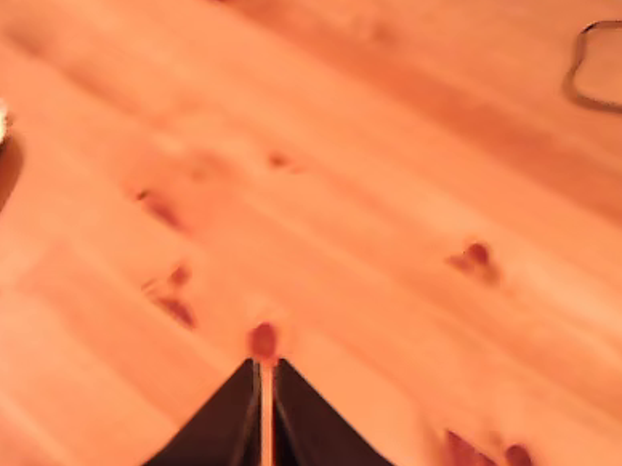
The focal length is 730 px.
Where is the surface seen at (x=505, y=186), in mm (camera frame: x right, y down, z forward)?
(133, -32, 513)

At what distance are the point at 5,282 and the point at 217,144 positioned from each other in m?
0.171

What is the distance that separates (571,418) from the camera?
42.1cm

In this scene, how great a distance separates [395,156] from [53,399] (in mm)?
278

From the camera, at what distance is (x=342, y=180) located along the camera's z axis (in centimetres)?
50.3

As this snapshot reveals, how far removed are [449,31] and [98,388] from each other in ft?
1.294

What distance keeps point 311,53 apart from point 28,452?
0.357 m

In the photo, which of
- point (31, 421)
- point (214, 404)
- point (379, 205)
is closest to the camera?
point (214, 404)

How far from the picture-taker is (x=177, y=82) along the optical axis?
21.42 inches

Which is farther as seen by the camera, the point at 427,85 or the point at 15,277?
the point at 427,85

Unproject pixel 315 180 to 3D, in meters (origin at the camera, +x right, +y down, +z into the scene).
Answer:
(0.003, -0.036, 0.501)

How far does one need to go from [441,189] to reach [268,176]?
118mm

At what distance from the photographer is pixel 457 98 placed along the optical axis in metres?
0.558

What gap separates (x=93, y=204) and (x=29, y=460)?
0.559 feet

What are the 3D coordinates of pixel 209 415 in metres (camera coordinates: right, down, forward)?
(-0.015, 0.027, 0.107)

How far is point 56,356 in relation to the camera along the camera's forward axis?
41.2cm

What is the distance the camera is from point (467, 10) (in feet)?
2.030

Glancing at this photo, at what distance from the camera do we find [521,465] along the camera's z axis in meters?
0.403

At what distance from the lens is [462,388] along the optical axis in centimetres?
42.5

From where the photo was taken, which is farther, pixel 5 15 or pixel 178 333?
pixel 5 15

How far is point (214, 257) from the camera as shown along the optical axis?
18.10 inches

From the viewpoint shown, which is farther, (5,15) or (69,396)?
(5,15)

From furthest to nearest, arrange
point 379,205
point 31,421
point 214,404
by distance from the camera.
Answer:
1. point 379,205
2. point 31,421
3. point 214,404
